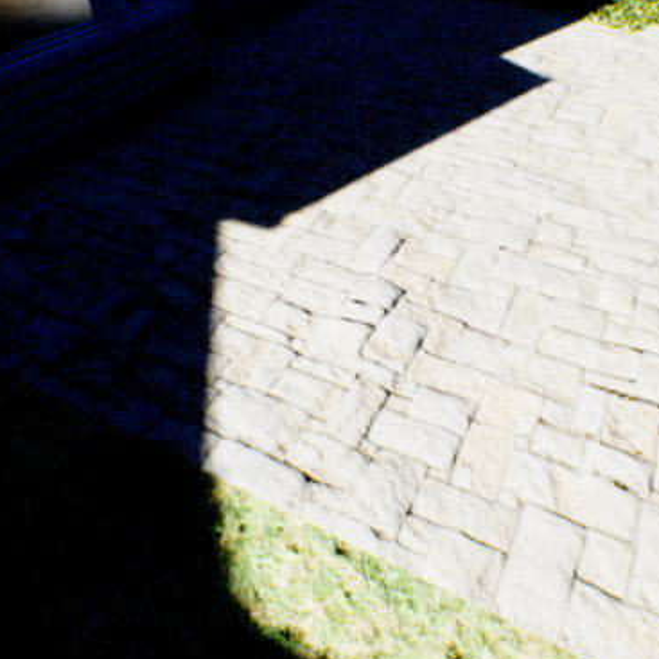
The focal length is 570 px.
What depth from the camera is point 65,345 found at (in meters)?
4.25

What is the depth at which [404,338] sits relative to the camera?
13.4 feet

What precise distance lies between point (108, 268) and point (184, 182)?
1.37 m

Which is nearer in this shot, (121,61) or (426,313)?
(426,313)

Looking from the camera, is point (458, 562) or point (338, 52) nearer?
point (458, 562)

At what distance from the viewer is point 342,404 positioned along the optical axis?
373 centimetres

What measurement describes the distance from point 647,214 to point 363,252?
2.68 m

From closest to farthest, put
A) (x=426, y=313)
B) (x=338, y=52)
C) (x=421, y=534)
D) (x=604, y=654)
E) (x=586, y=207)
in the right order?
(x=604, y=654) < (x=421, y=534) < (x=426, y=313) < (x=586, y=207) < (x=338, y=52)

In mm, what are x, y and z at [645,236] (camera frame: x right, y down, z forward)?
(2789, -826, 4763)

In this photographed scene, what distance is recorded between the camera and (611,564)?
293 cm

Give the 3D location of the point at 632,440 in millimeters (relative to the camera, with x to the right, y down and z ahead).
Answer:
(1834, 662, 3393)

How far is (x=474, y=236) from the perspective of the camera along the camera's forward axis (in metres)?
4.89

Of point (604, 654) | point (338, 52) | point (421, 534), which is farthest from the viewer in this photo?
point (338, 52)

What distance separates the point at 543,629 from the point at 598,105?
619 cm

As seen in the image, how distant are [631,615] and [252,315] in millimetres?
2945

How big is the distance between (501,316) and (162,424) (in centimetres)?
243

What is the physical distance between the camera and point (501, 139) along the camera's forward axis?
6123 millimetres

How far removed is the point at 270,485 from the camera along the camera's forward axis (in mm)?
3381

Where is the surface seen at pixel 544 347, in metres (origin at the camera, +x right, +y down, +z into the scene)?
(1.52, 0.12, 3.95)

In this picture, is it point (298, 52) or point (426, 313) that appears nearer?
point (426, 313)

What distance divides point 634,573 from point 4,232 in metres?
5.39

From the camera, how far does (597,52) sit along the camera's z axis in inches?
311

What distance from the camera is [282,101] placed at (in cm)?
704
